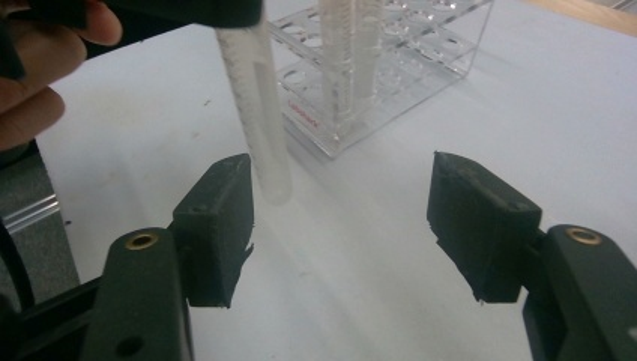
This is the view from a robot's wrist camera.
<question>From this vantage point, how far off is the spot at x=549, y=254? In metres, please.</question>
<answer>0.068</answer>
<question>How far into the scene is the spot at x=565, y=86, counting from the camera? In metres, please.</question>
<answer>0.275</answer>
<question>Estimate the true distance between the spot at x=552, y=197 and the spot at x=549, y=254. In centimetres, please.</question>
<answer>17.2</answer>
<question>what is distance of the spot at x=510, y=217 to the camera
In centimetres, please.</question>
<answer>7.2</answer>
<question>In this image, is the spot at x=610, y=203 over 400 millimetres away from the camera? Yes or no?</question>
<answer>no</answer>
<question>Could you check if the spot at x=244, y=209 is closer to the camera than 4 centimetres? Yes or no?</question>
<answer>no</answer>
